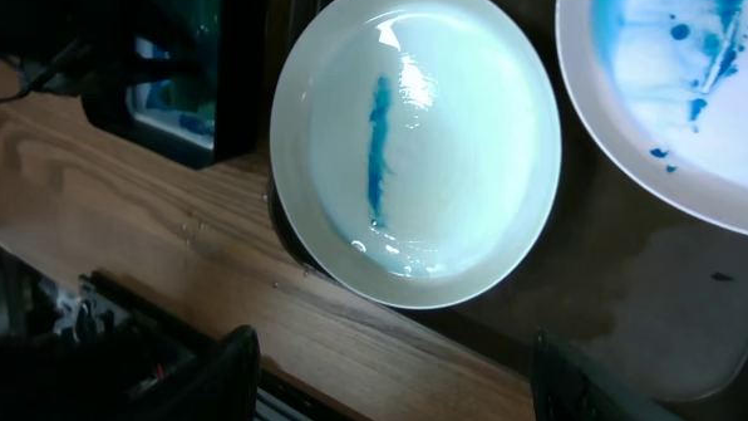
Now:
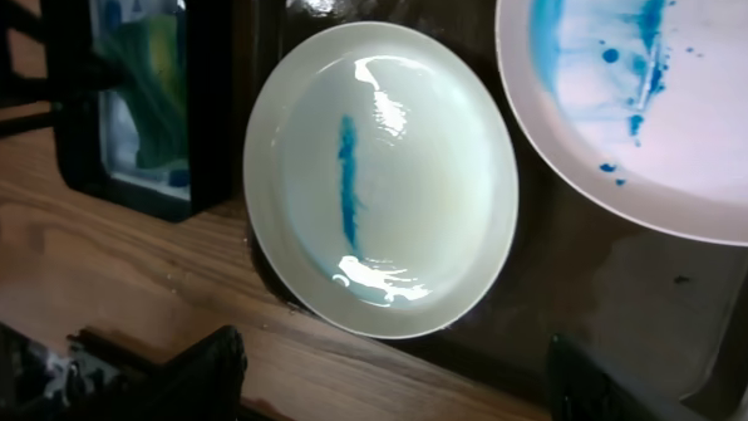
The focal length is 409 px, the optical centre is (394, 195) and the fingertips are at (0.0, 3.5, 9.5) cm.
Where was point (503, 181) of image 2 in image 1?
[544, 160]
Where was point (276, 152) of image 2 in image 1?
[306, 107]
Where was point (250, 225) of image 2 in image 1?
[272, 182]
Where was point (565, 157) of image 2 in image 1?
[615, 138]
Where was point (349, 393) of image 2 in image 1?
[357, 359]
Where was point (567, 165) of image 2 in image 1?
[617, 146]
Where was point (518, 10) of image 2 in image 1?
out of view
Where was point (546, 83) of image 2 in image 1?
[604, 58]
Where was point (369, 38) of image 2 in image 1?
out of view
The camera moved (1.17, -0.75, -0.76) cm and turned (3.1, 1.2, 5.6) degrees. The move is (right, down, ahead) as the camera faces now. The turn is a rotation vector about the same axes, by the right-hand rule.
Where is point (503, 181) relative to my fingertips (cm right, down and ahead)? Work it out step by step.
Same point in image 1: (544, 160)
Lens distortion: small
Corrected for the turn = (544, 160) rotated by (-3.1, -1.2, -5.6) degrees = (531, 168)
Disparity in x = 531 - 503 = 28 px
Pixels from centre = 531 - 394 = 137 px
Depth = (focal length × move right - pixels from centre × move ahead) / disparity = (409 × 1.17 - 137 × (-0.76)) / 28 = (478.53 - (-104.12)) / 28 = 582.65 / 28 = 20.8 cm
Right of the camera = (x - centre x) × depth / focal length = (503 - 394) × 20.8 / 409 = 5.5 cm
Down from the camera = (y - centre y) × depth / focal length = (181 - 195) × 20.8 / 409 = -0.7 cm
Offset = (right, down, depth) - fingertips = (5.5, -0.7, 20.8) - (0.0, 3.5, 9.5) = (5.5, -4.2, 11.3) cm
Between the fingers? no
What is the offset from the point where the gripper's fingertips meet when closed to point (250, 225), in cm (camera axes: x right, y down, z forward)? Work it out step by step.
Same point in image 1: (272, 182)
Lens distortion: small
Corrected for the turn = (272, 182) rotated by (-3.1, -1.2, -5.6) degrees = (263, 217)
Disparity in x = 263 - 250 = 13 px
Pixels from centre = 263 - 394 = -131 px
Depth = (focal length × move right - pixels from centre × move ahead) / disparity = (409 × 1.17 - (-131) × (-0.76)) / 13 = (478.53 - 99.56) / 13 = 378.97 / 13 = 29.2 cm
Right of the camera = (x - centre x) × depth / focal length = (250 - 394) × 29.2 / 409 = -10.3 cm
Down from the camera = (y - centre y) × depth / focal length = (225 - 195) × 29.2 / 409 = 2.1 cm
Offset = (right, down, depth) - fingertips = (-10.3, 2.1, 29.2) - (0.0, 3.5, 9.5) = (-10.3, -1.4, 19.7) cm
Between the fingers? no
